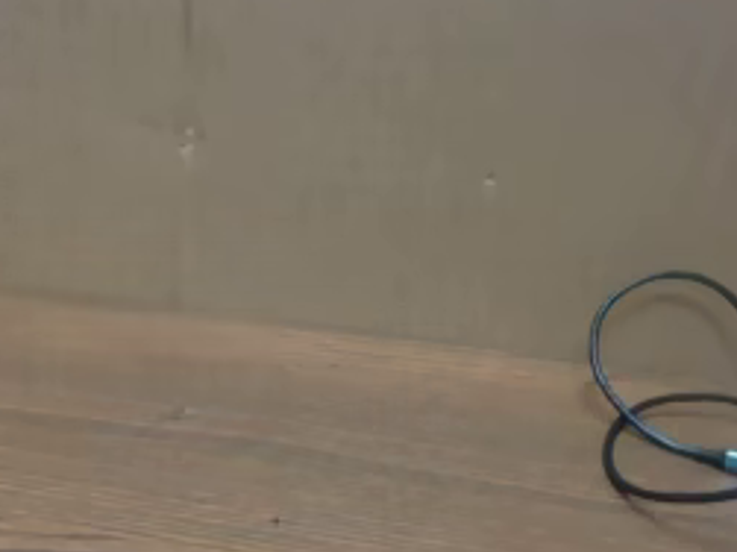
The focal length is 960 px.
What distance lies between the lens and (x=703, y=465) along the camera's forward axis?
20.70 inches

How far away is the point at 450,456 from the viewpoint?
0.506m

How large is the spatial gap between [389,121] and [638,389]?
0.746 ft

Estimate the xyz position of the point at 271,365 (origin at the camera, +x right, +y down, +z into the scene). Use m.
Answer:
(-0.061, 0.055, 0.582)

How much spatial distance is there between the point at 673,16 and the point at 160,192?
0.326m

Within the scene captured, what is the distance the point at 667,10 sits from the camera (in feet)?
1.858

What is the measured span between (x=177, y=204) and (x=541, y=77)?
24.1cm

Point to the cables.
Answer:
[720, 436]

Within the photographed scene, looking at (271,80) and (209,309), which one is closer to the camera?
(271,80)

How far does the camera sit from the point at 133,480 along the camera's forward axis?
0.449 metres

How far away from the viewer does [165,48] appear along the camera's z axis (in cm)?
59.6

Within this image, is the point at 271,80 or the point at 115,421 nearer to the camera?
the point at 115,421

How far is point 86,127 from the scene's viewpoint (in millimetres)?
616

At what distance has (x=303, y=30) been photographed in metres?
0.586

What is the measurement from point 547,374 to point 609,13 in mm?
217

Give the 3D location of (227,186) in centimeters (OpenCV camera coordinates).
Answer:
(-9.3, -5.8, 62.1)

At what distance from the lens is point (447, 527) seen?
0.444 metres

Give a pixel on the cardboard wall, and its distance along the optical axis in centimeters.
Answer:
(221, 39), 59.2 centimeters

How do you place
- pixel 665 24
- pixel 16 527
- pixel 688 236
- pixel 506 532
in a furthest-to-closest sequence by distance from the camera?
pixel 688 236 → pixel 665 24 → pixel 506 532 → pixel 16 527
